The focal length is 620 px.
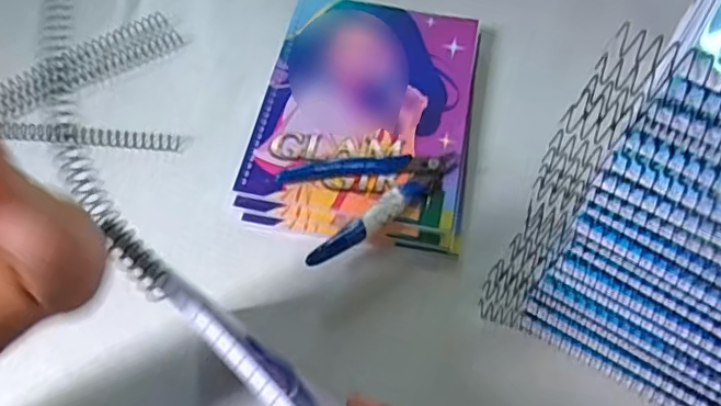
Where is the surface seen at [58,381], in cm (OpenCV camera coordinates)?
(-17.7, 10.5, 35.9)

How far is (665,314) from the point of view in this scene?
1.046ft

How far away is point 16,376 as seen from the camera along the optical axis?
0.352 metres

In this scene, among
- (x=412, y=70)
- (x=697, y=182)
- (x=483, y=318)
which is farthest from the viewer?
(x=412, y=70)

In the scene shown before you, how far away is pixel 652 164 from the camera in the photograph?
266 millimetres

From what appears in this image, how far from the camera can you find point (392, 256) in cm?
40.6

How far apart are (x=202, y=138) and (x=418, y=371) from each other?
0.223m

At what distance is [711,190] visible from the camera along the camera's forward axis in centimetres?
25.9

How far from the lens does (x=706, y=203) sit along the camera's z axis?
0.866ft

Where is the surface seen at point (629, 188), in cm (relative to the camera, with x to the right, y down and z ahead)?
(12.0, -0.7, 27.8)

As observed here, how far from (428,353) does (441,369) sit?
1.2cm

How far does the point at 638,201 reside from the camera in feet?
0.920

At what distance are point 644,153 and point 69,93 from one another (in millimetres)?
399

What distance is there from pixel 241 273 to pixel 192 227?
0.047 metres

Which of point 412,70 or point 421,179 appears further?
point 412,70

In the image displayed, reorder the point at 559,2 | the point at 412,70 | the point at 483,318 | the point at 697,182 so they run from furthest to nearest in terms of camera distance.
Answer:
the point at 559,2 → the point at 412,70 → the point at 483,318 → the point at 697,182

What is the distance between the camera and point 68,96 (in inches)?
18.21

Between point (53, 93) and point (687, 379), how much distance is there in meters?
0.463

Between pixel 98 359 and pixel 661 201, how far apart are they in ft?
1.051

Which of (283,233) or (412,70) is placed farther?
(412,70)

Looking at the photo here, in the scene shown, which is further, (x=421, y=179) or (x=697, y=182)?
(x=421, y=179)

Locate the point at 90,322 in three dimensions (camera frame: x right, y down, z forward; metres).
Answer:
(-0.164, 0.072, 0.373)

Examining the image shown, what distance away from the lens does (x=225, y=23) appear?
19.97 inches
